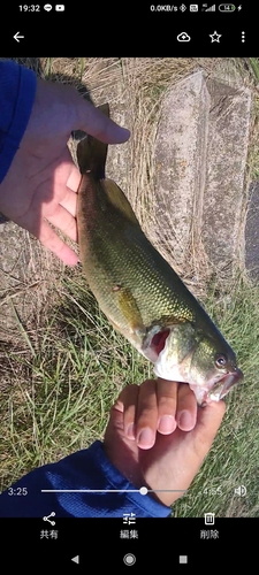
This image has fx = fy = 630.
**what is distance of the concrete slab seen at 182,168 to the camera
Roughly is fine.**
Approximately 55 inches.

